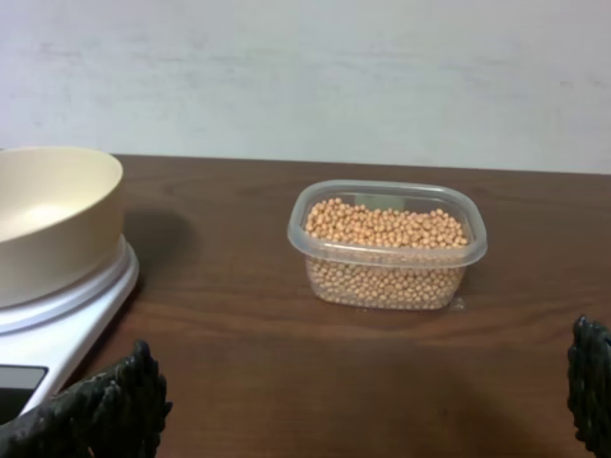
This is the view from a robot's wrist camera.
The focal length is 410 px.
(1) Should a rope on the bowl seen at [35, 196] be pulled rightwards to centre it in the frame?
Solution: Yes
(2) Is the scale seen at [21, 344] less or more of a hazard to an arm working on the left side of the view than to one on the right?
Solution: More
